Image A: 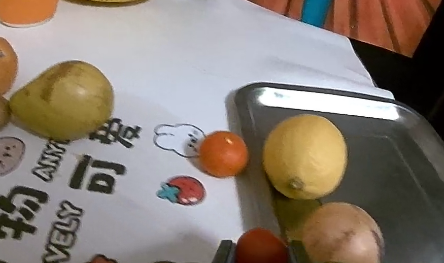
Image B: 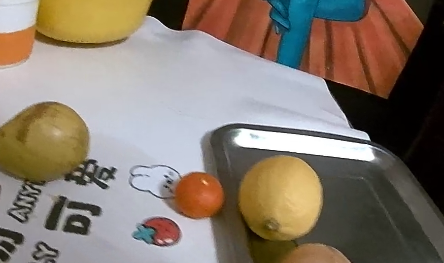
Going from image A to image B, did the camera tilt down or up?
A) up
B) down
A) up
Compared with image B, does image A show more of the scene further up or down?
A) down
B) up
A) down
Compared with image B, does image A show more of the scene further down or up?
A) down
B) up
A) down
